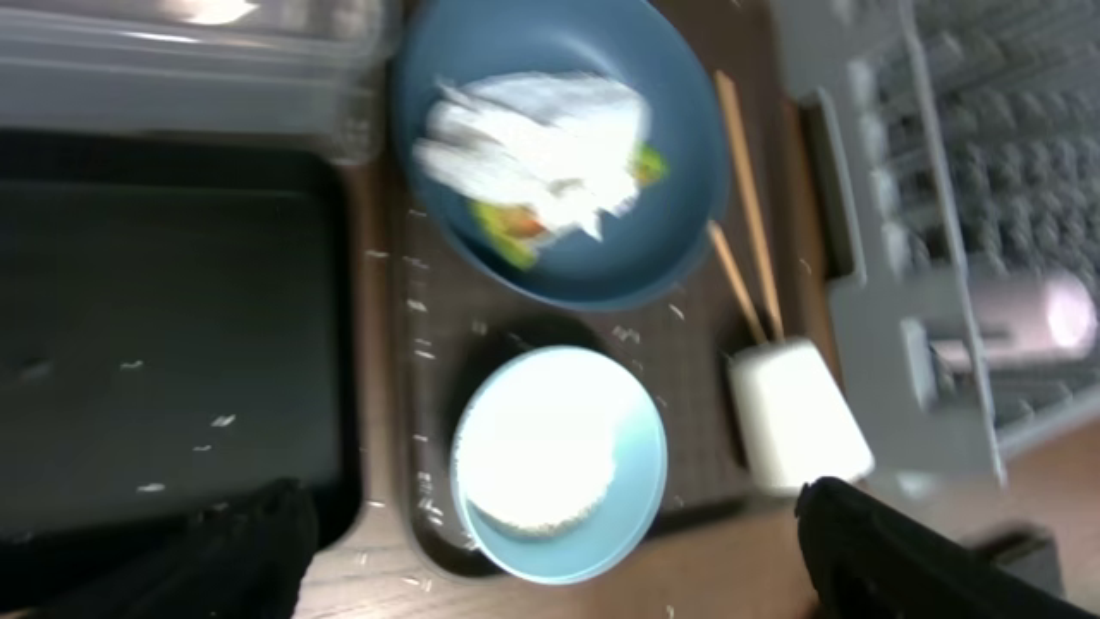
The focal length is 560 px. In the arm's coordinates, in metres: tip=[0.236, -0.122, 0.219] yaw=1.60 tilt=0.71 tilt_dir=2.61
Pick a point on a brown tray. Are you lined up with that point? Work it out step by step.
Brown tray: pixel (468, 324)
Going straight down, the gripper lands at: (374, 420)
Offset right in the image ≈ 0.050 m
Offset up in the image ≈ 0.055 m
Image right, in the arm's axes = (cos(yaw), sin(yaw)) = (cos(1.60), sin(1.60)) = (-0.029, 1.000)
Image up, in the arm's axes = (-sin(yaw), cos(yaw)) = (-1.000, -0.029)
Move = offset right * image right + offset up * image up = 0.050 * (-0.029, 1.000) + 0.055 * (-1.000, -0.029) = (-0.056, 0.048) m
New position = tip + move = (0.236, -0.122) + (-0.056, 0.048) = (0.180, -0.074) m
Distance to move = sqrt((-0.056)^2 + 0.048^2) = 0.074 m
Lined up (within 0.02 m)? 0.074 >= 0.02, so no
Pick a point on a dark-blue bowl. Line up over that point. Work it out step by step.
Dark-blue bowl: pixel (475, 40)
Going straight down, the gripper lands at: (374, 420)
Offset right in the image ≈ 0.041 m
Offset up in the image ≈ 0.216 m
Image right, in the arm's axes = (cos(yaw), sin(yaw)) = (cos(1.60), sin(1.60)) = (-0.029, 1.000)
Image up, in the arm's axes = (-sin(yaw), cos(yaw)) = (-1.000, -0.029)
Move = offset right * image right + offset up * image up = 0.041 * (-0.029, 1.000) + 0.216 * (-1.000, -0.029) = (-0.217, 0.035) m
New position = tip + move = (0.236, -0.122) + (-0.217, 0.035) = (0.019, -0.087) m
Distance to move = sqrt((-0.217)^2 + 0.035^2) = 0.220 m
Lined up before moving (within 0.02 m)? 0.220 >= 0.02, so no
